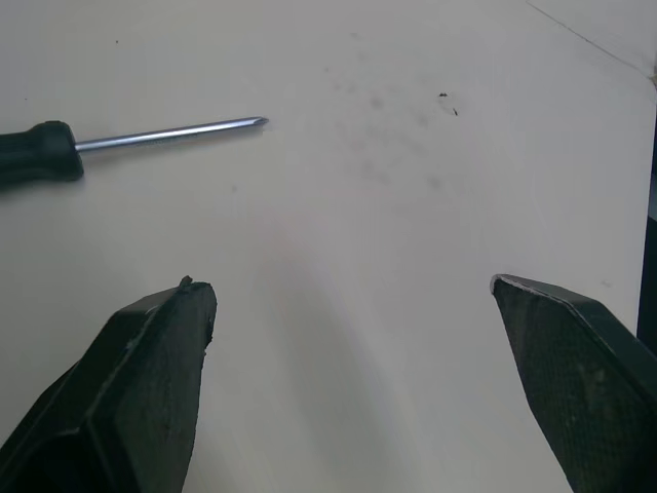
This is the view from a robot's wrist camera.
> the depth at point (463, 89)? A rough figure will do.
23 cm.
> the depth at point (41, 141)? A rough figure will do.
13 cm.
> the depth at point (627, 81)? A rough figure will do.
28 cm.
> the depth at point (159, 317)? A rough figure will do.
7 cm.
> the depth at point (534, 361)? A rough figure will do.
8 cm.
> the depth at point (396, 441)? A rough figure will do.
14 cm.
